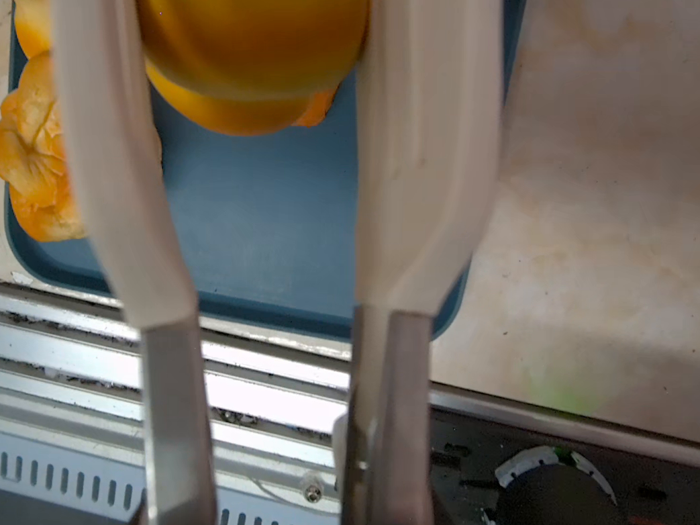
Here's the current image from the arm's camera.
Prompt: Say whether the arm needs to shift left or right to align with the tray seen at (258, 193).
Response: left

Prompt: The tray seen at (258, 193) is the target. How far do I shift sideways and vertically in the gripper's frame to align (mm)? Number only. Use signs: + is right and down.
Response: [-11, 22]

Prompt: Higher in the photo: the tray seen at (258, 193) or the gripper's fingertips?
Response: the tray seen at (258, 193)

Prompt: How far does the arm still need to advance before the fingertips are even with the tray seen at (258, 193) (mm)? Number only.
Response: 174

